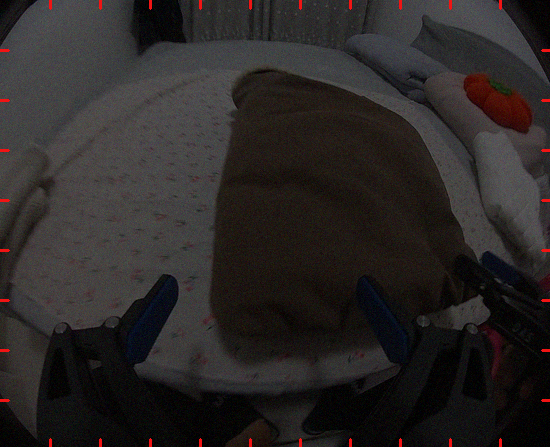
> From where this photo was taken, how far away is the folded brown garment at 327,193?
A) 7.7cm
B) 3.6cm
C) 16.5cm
C
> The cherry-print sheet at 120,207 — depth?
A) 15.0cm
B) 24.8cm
B
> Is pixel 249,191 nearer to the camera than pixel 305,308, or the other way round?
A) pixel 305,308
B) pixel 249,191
A
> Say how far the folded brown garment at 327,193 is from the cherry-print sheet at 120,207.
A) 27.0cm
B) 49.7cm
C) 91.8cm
A
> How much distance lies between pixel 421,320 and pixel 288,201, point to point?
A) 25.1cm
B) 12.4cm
B
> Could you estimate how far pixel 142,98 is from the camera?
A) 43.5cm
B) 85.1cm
A
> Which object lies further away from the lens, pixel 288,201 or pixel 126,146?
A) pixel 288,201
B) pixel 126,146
B
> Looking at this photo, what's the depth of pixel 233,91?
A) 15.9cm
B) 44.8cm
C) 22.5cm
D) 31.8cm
D
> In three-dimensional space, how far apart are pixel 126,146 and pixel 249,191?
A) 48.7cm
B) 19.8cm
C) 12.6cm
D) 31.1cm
D
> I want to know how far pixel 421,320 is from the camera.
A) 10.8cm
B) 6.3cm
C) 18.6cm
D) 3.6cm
B
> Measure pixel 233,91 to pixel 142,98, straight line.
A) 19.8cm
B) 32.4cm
B
